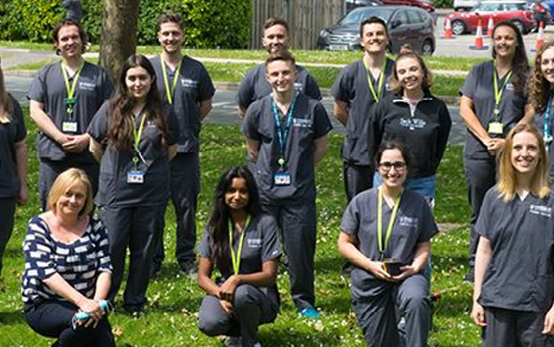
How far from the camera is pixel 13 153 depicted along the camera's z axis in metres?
8.44

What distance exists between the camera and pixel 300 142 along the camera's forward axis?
8774 millimetres

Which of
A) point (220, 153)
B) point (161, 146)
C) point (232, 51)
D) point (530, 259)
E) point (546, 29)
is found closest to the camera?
point (530, 259)

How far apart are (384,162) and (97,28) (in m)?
28.2

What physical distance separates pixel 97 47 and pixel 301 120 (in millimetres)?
25262

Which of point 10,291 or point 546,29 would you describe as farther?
point 546,29

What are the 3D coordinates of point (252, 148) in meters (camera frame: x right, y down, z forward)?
(-0.18, -0.19, 8.94)

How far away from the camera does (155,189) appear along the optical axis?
8.69 metres

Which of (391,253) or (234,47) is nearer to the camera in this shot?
(391,253)

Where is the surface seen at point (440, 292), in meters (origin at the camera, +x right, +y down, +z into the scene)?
(1.27, 0.92, 9.47)

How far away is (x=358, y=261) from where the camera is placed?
24.9 ft

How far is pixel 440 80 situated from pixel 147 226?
57.5ft

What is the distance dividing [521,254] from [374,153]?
1.91 metres

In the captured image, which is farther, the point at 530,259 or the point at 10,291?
the point at 10,291

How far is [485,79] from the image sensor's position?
9355 millimetres

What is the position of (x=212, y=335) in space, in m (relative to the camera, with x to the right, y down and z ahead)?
(-0.42, 1.05, 7.82)

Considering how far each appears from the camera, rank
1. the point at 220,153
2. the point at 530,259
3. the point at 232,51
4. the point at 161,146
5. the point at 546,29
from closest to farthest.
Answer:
the point at 530,259, the point at 161,146, the point at 220,153, the point at 232,51, the point at 546,29

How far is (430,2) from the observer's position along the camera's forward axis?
7062cm

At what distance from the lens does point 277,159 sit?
8.79 meters

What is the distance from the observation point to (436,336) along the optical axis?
830cm

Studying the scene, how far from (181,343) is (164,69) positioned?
8.38 ft

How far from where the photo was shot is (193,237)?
9.97 metres

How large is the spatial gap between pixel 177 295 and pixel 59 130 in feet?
5.10
